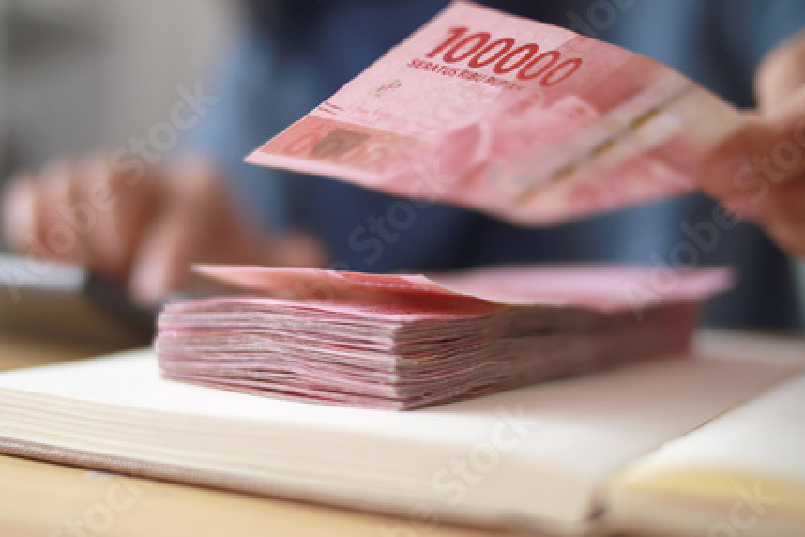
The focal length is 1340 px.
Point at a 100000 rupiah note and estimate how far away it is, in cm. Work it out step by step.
Location: (511, 121)
Edges: (252, 154), (740, 124)
Apparent span = √((740 − 252)² + (154 − 124)²) = 489 px
True span ≈ 11.5 cm
Distance = focal length × true span ÷ apparent span = 1340 × 11.5 ÷ 489 = 31.5 cm
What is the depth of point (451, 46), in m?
0.275
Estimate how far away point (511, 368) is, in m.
0.310
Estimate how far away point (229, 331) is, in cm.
30.0
